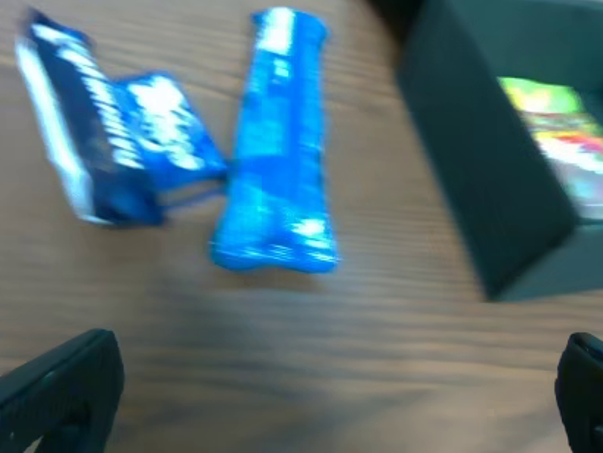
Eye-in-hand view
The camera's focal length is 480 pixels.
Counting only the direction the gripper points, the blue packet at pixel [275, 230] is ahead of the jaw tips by 4.6in.
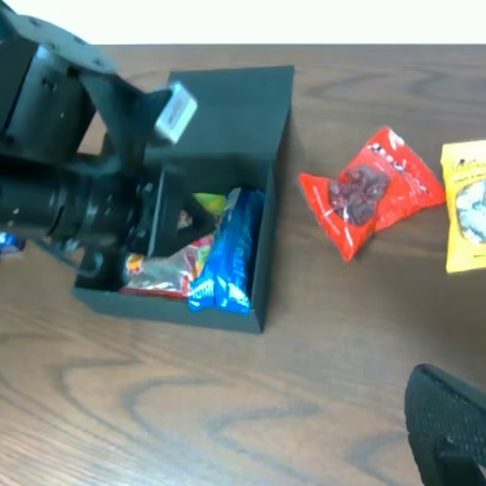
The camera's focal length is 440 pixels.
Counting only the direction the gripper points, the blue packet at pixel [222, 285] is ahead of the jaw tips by 12.1in.
